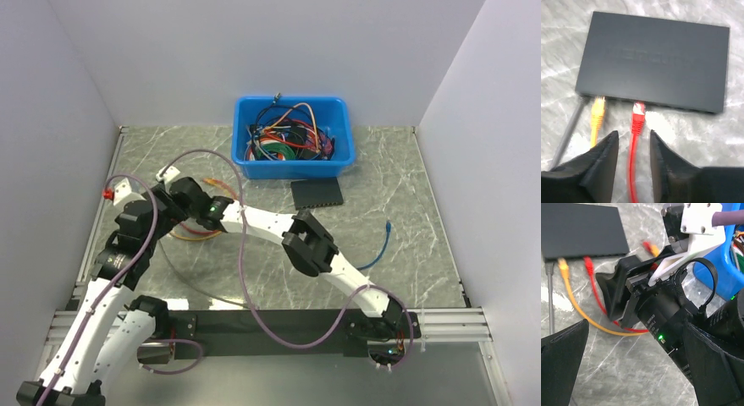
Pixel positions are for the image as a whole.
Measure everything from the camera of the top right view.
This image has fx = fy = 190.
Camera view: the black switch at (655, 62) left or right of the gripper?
right
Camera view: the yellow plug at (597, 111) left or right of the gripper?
left
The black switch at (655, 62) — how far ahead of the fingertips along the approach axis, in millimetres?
98 millimetres
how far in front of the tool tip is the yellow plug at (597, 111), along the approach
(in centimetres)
5.2 centimetres
